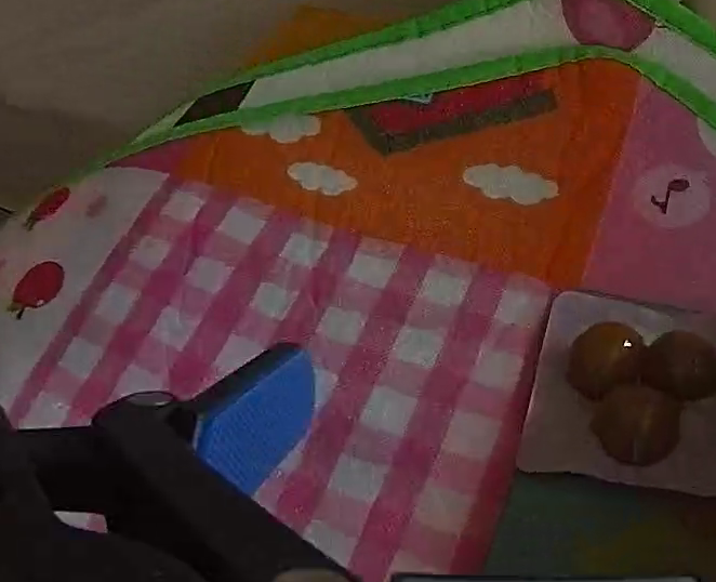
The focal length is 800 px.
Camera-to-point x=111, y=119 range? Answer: Depth: 0.581 metres.
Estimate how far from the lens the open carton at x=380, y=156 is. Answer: This photo doesn't show any open carton.
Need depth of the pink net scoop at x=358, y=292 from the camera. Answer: The camera can't see the pink net scoop from here.
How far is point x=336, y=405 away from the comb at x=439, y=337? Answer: There isn't a comb in this view.
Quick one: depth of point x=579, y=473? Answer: Around 0.254 metres.
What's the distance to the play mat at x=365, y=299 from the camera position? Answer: Looks like 0.317 metres.
